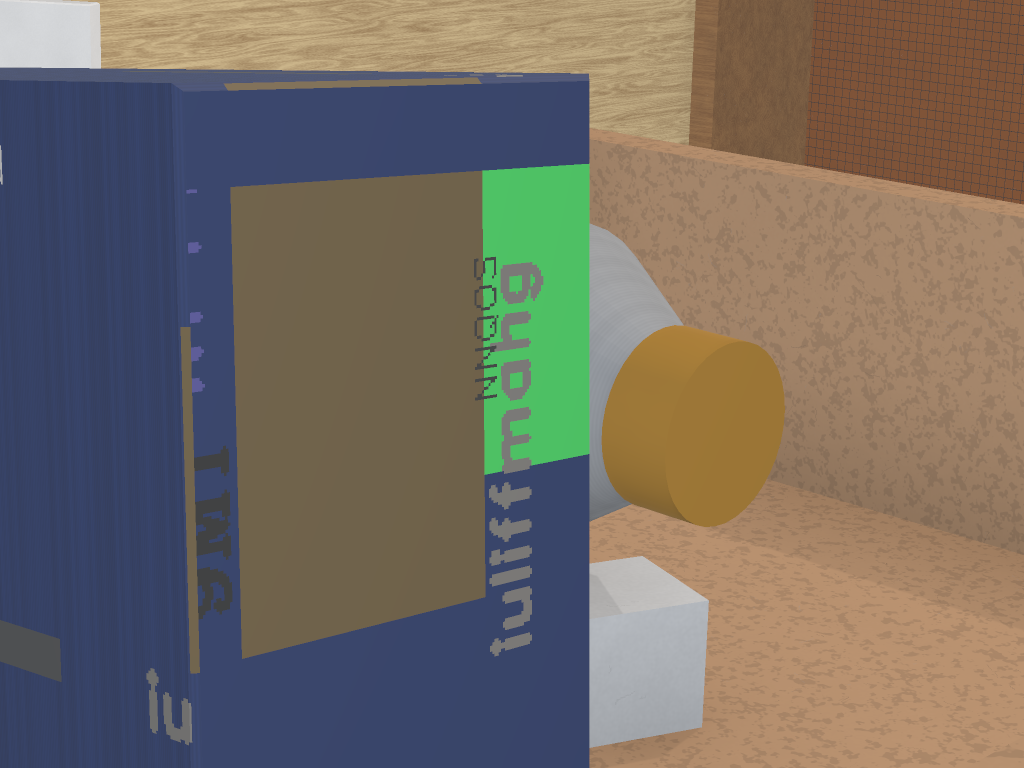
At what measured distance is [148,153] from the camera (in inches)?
8.35

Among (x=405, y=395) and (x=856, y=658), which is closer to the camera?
(x=405, y=395)

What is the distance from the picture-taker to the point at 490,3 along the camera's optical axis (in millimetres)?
3796

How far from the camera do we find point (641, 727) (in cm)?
38.3

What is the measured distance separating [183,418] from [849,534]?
0.295 m

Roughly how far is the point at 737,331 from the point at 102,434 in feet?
1.030

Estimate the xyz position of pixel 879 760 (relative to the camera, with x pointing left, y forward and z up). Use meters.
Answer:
(-0.062, 0.378, -0.063)

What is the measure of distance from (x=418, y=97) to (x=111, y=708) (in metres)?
0.070

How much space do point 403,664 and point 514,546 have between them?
0.020m

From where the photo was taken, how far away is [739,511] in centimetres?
36.0

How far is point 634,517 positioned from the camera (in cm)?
49.5

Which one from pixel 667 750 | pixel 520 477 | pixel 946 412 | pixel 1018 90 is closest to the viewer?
pixel 520 477

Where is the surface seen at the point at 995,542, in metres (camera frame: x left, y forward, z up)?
(-0.104, 0.483, -0.034)

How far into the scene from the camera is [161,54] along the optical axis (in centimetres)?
329.6

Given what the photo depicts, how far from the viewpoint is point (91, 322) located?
8.73 inches

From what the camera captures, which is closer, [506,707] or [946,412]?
[506,707]

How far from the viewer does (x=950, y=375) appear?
48.3 cm
